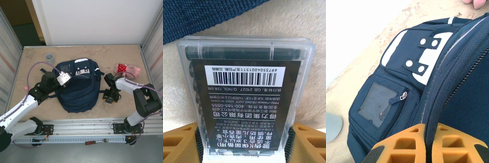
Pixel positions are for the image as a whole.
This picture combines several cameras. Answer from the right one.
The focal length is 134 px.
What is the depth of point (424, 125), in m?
0.082
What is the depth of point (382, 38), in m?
0.527
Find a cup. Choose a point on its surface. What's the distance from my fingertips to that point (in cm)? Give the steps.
Where the fingertips would meet: pixel (429, 130), depth ~ 9.3 cm
Cup: pixel (328, 125), depth ~ 33.6 cm
Ahead = object depth - fingertip depth = 33.6 - 9.3 = 24.3 cm
Right of the fingertips ~ -25.4 cm
Down from the fingertips ~ 7.8 cm
Straight-line distance = sqrt(ahead**2 + right**2 + down**2) = sqrt(24.3**2 + (-25.4)**2 + 7.8**2) = 36.0 cm
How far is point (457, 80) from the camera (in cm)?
6.4
